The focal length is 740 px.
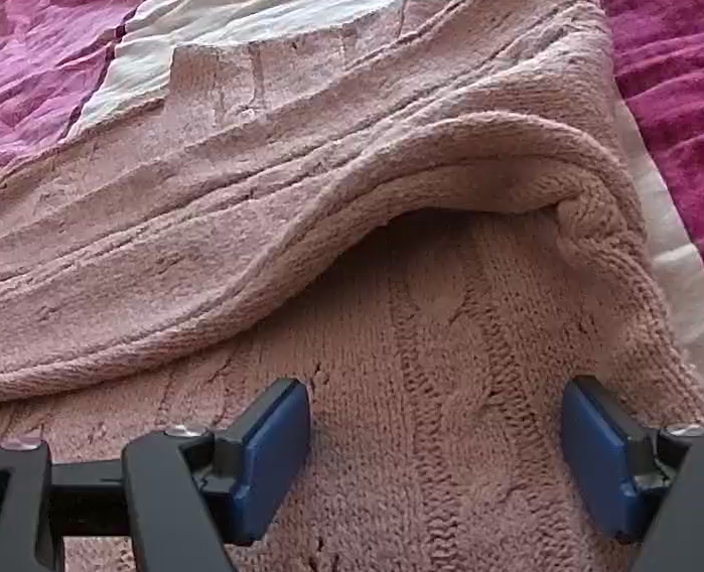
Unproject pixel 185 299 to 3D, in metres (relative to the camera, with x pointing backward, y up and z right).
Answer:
(-0.225, -0.005, -0.050)

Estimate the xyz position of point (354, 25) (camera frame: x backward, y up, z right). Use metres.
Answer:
(-0.339, 0.122, 0.000)

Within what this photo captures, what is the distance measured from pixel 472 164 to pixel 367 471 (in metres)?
0.081

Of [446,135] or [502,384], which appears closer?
[502,384]

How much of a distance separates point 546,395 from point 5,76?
24.35 inches

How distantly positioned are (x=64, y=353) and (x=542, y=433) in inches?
6.12

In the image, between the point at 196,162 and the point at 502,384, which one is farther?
the point at 196,162

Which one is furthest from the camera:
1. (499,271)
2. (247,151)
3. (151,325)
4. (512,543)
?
(247,151)

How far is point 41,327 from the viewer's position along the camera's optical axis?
24.8 cm

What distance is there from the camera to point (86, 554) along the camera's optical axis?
151 mm

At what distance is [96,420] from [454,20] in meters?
0.193

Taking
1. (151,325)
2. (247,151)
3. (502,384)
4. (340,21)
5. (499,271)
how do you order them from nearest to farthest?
(502,384) → (499,271) → (151,325) → (247,151) → (340,21)

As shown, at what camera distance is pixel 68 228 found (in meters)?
0.299

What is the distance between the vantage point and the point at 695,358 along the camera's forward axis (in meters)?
0.145

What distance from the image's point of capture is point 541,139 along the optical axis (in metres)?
0.176

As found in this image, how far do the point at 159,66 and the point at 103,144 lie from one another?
0.099 meters

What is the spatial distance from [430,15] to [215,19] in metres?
0.216

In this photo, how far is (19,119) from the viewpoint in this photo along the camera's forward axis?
1.686ft

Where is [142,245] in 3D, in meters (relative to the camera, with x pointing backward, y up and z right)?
(-0.254, 0.013, -0.073)

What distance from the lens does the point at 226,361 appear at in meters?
0.202

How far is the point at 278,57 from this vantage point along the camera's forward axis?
1.153 ft

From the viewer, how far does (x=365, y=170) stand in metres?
0.188

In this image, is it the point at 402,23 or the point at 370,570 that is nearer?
the point at 370,570
